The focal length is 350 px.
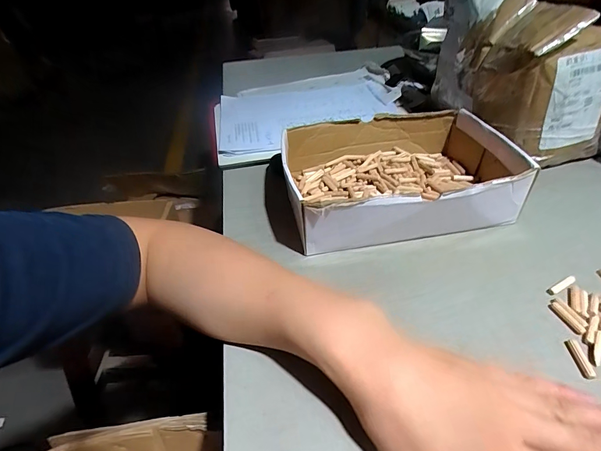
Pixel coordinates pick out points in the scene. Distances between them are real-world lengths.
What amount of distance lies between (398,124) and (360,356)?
31.8 cm

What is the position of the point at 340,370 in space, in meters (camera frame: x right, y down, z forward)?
(0.024, 0.088, 0.211)

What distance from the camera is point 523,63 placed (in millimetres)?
365

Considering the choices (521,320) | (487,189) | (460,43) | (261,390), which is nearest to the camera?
(261,390)

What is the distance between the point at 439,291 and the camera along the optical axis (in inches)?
12.05

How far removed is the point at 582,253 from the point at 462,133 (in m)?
0.19

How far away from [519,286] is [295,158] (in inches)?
11.01

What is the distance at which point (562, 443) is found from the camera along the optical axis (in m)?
0.19

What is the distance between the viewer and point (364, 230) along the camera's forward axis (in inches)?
13.02

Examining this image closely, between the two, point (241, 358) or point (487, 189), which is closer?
point (241, 358)

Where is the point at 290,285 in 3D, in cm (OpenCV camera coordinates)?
(-0.8, 4.4, 26.0)

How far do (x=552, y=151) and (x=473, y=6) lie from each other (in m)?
0.19

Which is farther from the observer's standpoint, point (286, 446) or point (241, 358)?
point (241, 358)

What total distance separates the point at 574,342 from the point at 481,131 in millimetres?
236

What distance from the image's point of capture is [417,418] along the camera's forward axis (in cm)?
19.2

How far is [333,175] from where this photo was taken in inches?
16.68

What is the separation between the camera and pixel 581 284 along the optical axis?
0.30 metres

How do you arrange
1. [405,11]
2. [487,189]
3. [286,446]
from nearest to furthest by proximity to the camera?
[286,446]
[487,189]
[405,11]

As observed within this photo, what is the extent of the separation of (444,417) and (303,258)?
188 millimetres

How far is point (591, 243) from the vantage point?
340 millimetres

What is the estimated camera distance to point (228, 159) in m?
0.51

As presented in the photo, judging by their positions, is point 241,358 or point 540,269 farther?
point 540,269

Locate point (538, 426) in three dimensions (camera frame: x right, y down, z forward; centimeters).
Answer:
(13.6, 11.4, 20.0)
